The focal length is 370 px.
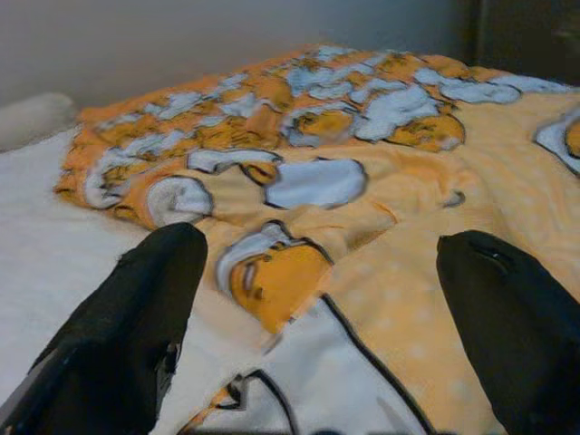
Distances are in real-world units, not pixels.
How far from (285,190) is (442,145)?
0.240m

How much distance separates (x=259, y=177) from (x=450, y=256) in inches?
14.82

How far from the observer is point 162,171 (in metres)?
0.506

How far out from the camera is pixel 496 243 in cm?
8.4

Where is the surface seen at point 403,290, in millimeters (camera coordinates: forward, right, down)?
(286, 86, 56)

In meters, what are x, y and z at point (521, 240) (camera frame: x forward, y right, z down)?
(0.356, 0.221, 0.021)

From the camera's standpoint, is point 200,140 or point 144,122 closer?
point 200,140

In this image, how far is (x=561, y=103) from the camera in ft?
1.765

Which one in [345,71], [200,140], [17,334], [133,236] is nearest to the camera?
[17,334]

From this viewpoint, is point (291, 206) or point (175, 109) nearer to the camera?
point (291, 206)

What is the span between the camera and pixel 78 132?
1.007 m

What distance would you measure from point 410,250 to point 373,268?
0.040 meters

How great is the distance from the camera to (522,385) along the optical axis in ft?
0.235

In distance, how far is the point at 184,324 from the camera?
3.45 inches

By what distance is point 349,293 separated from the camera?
291 mm

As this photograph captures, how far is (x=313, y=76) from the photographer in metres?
0.963

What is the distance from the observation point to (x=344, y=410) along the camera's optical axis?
24.7 centimetres

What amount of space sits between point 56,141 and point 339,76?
2.591ft

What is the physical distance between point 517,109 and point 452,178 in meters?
0.233

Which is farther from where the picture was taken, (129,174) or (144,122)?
(144,122)

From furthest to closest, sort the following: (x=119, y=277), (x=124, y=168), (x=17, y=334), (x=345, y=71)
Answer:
(x=345, y=71), (x=124, y=168), (x=17, y=334), (x=119, y=277)

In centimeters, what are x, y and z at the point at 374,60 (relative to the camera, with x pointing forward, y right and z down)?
(96.4, 21.5, -41.4)

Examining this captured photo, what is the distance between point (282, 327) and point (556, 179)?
34.9 centimetres
